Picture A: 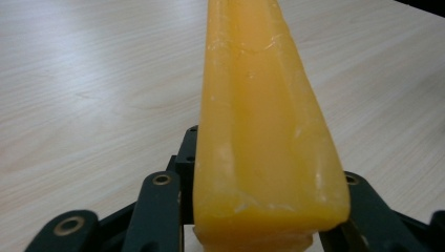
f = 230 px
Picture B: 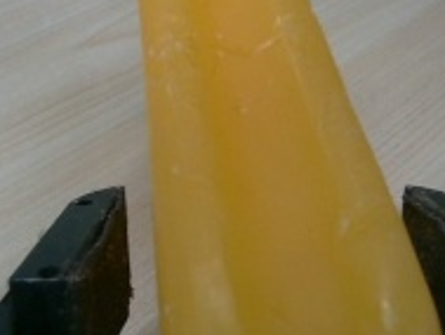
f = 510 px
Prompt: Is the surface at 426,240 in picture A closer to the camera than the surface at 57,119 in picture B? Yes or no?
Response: yes

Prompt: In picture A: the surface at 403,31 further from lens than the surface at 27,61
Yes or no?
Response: yes

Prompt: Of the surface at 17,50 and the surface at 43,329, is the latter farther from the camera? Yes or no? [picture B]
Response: no

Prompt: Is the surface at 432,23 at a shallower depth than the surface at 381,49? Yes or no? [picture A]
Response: no

